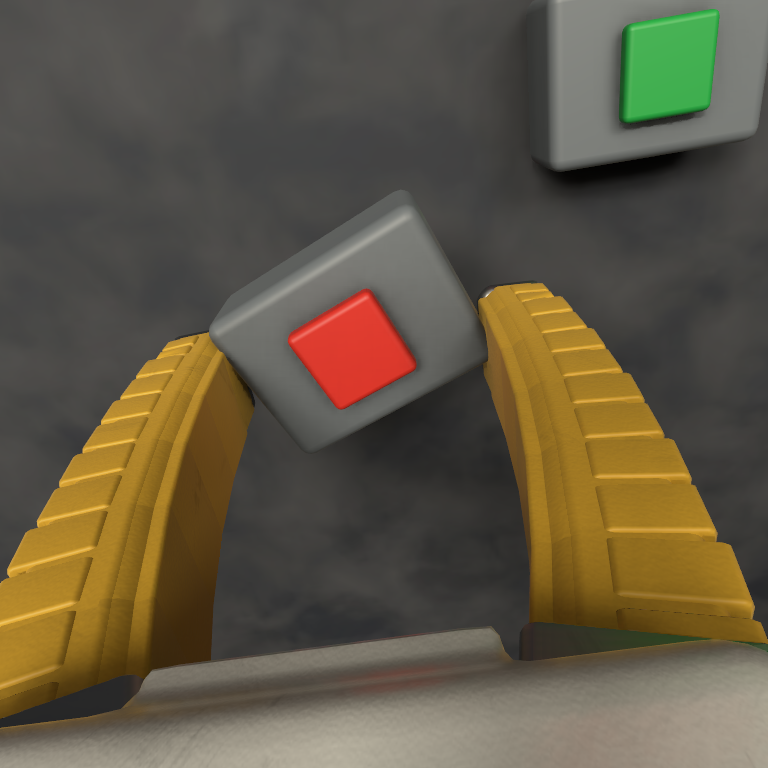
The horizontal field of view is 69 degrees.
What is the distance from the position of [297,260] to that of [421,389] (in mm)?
50

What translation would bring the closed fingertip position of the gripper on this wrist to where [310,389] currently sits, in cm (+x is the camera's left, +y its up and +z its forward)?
(1.4, -1.0, -1.0)

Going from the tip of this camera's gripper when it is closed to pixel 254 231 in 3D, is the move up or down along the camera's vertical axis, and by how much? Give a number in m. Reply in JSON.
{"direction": "up", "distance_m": 0.050}

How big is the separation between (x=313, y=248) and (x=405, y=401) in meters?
0.051

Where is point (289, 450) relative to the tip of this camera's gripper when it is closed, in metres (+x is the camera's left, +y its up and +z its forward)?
(0.037, -0.040, 0.094)

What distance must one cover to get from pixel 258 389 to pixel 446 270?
0.062 m

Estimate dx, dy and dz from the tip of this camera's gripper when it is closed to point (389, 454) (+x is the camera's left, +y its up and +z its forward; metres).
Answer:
(-0.009, -0.042, 0.097)

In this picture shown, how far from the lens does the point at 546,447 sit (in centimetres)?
9.2

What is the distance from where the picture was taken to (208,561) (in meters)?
0.110

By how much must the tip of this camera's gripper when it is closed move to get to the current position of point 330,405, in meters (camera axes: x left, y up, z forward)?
(0.009, -0.015, -0.007)

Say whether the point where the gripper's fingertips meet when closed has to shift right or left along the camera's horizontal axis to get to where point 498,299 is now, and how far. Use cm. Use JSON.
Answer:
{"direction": "right", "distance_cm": 3.8}

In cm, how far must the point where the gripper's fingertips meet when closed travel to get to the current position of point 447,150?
8.9

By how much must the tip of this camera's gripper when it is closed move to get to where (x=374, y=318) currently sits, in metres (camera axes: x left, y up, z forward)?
(-0.004, 0.008, -0.026)

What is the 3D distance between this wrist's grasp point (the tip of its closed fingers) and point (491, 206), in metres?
0.088

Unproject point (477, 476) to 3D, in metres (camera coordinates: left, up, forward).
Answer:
(-0.046, -0.045, 0.273)

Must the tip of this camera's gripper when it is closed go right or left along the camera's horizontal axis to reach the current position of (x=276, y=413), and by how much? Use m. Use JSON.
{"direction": "left", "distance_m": 0.024}

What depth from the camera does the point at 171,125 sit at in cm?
19.6

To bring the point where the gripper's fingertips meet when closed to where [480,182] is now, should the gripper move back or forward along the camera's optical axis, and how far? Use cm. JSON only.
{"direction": "forward", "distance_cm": 4.0}

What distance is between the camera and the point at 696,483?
279mm

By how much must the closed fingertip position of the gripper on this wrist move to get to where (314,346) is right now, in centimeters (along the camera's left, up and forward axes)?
(1.1, 0.1, -2.3)
